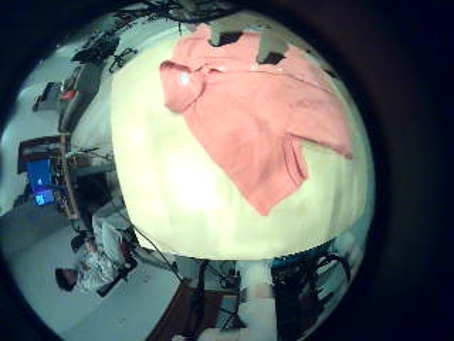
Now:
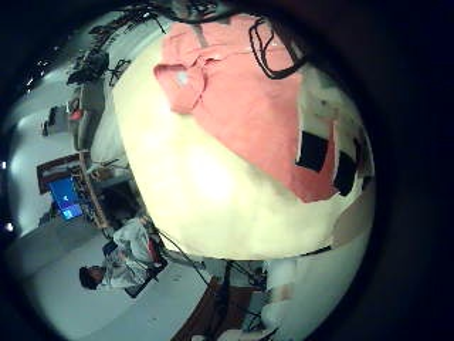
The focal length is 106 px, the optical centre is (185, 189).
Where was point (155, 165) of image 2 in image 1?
[138, 159]
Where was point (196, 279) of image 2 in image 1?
[166, 281]
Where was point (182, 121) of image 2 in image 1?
[172, 119]
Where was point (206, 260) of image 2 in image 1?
[180, 260]
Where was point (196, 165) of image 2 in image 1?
[179, 165]
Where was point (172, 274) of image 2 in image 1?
[142, 276]
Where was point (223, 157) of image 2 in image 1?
[205, 161]
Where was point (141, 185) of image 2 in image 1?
[121, 179]
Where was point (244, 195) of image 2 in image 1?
[220, 199]
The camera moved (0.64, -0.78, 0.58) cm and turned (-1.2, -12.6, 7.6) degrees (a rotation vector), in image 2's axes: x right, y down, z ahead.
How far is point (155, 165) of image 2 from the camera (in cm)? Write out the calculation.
Same point in image 1: (138, 159)
Lens distortion: small
Without the rotation = (138, 159) rotated by (1.2, 12.6, -7.6) degrees = (160, 163)
Parallax in x = 160 - 155 = 5 px, too small to triangulate
Depth by eye ≈ 29.4 cm
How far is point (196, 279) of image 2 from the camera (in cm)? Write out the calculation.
Same point in image 1: (166, 281)
Lens distortion: too large to triangulate
Depth by eye ≈ 127.3 cm
